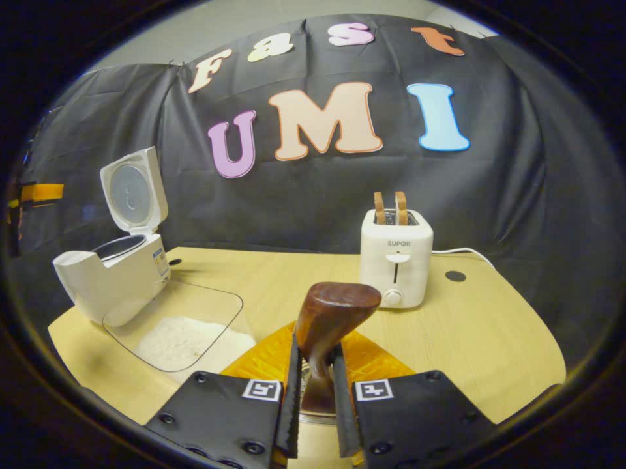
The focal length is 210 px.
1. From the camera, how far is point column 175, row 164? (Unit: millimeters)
729 millimeters
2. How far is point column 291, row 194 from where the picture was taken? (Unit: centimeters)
70.2 centimeters
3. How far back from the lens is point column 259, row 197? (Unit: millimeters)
731 millimeters
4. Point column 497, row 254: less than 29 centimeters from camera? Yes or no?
no
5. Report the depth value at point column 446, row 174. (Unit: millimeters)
521 millimeters
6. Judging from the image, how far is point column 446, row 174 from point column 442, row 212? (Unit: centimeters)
13.3 centimeters
